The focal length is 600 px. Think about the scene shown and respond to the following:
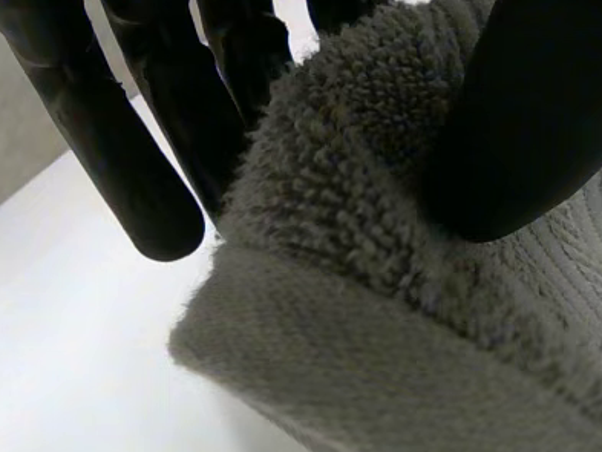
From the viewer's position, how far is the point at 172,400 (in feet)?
0.903

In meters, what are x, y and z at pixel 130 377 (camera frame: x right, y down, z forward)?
(-0.086, 0.077, 0.303)

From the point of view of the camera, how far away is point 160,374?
293 millimetres

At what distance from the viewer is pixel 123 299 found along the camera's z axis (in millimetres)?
356

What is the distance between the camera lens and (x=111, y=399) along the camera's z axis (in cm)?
30.0

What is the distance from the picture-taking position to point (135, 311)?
0.341 m

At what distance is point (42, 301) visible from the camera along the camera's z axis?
409 millimetres

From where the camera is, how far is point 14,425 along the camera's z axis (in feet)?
1.076

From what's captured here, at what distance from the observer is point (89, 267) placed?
40.7 cm

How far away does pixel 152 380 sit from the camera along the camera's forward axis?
0.292 m
